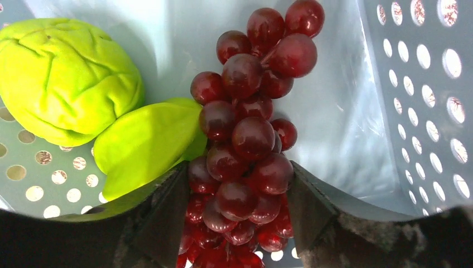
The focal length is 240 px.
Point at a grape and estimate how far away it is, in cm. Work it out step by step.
Position in the image: (245, 139)
Opposite edges: (235, 148), (272, 126)
Size in pixels = √((272 − 235)² + (148 − 126)²) = 43 px
Real size ≈ 2.1 cm
Distance = focal length × real size ÷ size in pixels = 240 × 2.1 ÷ 43 = 11.7 cm
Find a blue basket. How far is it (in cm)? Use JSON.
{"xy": [413, 84], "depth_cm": 10.4}
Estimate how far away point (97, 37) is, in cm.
12.5
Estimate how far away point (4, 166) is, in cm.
12.9
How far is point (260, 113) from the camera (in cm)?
12.3
